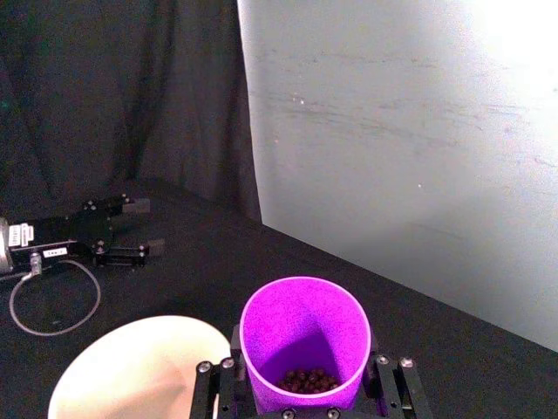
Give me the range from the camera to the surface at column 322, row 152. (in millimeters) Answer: About 864 millimeters from the camera.
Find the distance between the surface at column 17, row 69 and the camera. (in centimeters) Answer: About 68.9 centimeters.
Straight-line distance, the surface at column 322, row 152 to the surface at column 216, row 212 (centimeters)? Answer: Straight line: 32.4 centimeters.
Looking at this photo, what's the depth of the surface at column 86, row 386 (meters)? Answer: 0.277 meters, roughly.
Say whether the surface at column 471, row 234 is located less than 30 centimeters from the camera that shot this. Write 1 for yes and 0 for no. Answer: 0
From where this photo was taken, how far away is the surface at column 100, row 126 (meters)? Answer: Roughly 0.810 meters from the viewpoint.
